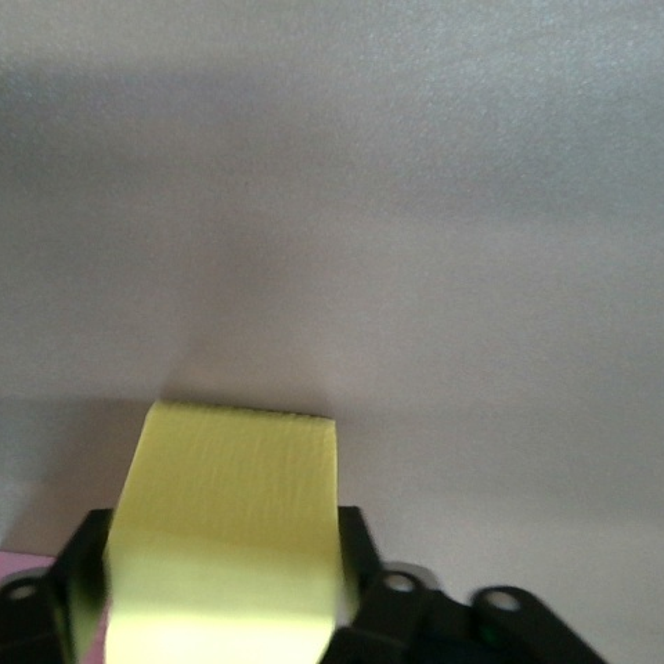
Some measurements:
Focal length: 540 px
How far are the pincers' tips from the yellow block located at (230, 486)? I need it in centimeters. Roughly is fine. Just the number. 2
